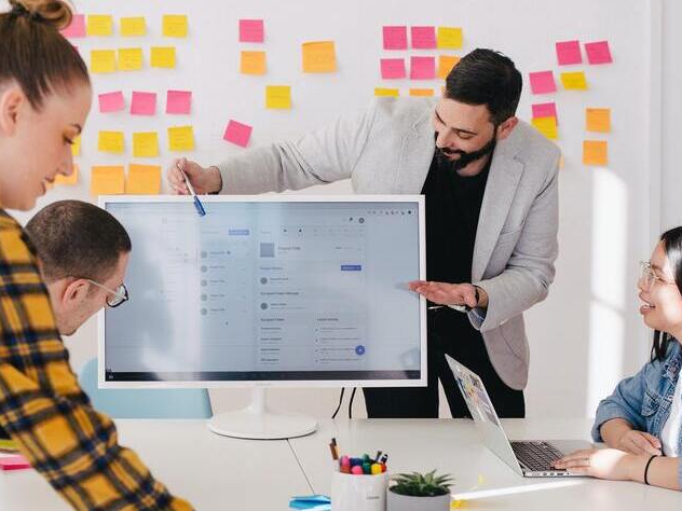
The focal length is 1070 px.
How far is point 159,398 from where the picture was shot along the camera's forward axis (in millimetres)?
2483

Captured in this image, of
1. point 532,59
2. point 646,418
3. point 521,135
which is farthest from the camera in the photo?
point 532,59

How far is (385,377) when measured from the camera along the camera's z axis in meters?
2.07

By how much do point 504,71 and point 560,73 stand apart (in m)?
1.19

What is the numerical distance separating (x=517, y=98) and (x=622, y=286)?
1.30m

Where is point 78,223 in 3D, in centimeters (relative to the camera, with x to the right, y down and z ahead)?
(-42, -5, 168)

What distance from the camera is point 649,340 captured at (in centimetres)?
346

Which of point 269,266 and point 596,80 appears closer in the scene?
point 269,266

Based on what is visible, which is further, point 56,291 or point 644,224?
point 644,224

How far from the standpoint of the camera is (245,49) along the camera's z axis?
328cm

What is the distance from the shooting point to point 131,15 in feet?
10.7

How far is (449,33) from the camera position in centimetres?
333

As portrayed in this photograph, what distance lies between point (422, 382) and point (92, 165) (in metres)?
1.59

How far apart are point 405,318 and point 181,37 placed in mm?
1553

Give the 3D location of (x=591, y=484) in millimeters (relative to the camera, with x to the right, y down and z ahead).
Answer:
(404, 370, 1740)

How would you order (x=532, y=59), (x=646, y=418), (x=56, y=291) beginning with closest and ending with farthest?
(x=56, y=291)
(x=646, y=418)
(x=532, y=59)

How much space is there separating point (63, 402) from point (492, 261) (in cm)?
152

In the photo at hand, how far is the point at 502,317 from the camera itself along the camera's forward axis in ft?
7.40

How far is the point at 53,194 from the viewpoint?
3229 millimetres

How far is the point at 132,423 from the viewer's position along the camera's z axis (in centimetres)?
215

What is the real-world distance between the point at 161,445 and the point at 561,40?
6.67ft

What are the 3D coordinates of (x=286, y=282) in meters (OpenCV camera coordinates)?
(-0.11, 0.05, 2.06)
